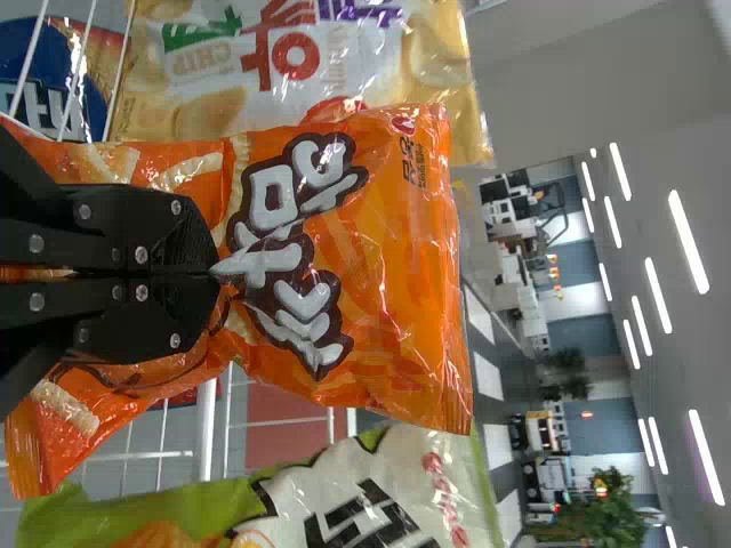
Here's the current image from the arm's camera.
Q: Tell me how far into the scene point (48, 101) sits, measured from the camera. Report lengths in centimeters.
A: Point (48, 101) sits about 29.2 centimeters away.
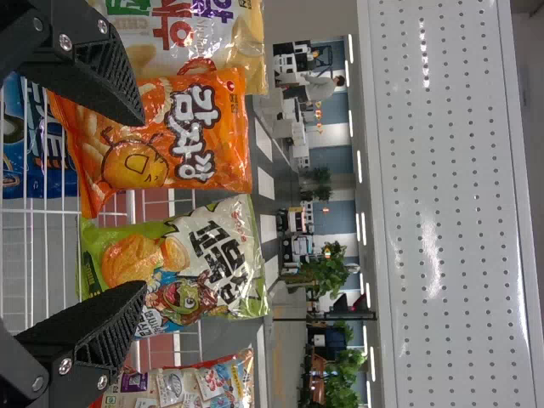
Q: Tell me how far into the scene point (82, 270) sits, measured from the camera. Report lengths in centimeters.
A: Point (82, 270) sits about 38.0 centimeters away.
